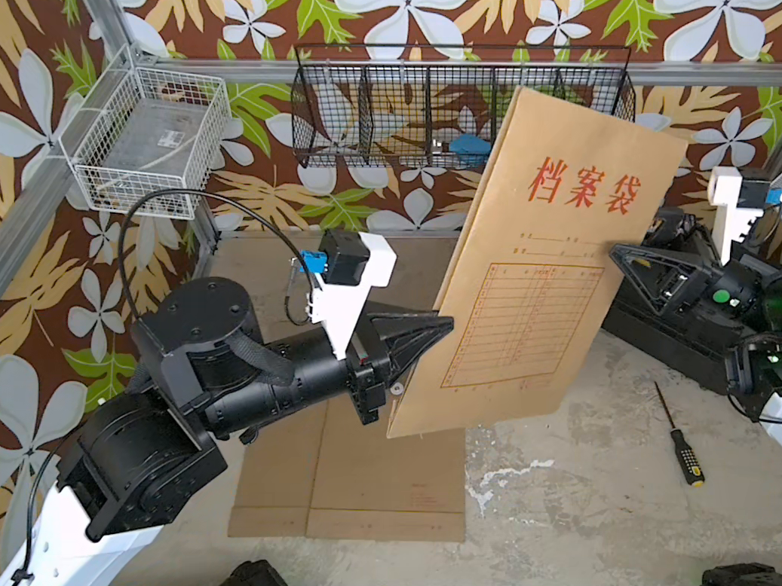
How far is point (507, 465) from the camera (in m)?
0.90
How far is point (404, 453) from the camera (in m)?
0.92
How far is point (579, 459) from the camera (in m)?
0.92
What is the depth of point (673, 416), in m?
0.95
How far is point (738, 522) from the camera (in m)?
0.84
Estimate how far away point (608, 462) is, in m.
0.92
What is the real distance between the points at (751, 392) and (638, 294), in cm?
16.0
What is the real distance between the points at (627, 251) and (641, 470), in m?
0.52
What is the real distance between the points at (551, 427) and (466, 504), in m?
0.20
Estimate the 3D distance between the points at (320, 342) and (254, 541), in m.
0.57
